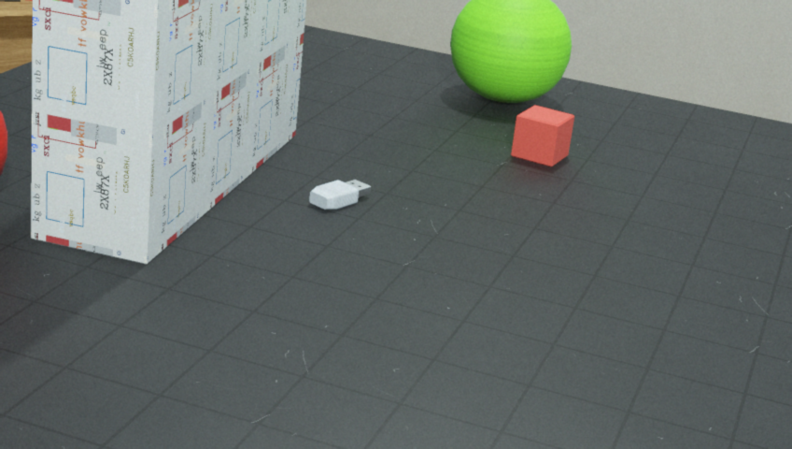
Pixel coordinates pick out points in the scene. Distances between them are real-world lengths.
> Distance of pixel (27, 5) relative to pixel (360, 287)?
166.3 cm
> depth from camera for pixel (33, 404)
52.3 cm
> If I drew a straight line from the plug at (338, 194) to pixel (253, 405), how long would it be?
21.1 cm
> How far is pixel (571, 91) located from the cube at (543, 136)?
16.5 cm
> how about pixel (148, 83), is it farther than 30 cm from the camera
yes
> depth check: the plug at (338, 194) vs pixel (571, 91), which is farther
pixel (571, 91)
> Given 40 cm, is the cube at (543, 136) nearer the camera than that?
no
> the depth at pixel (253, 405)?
53.9 cm
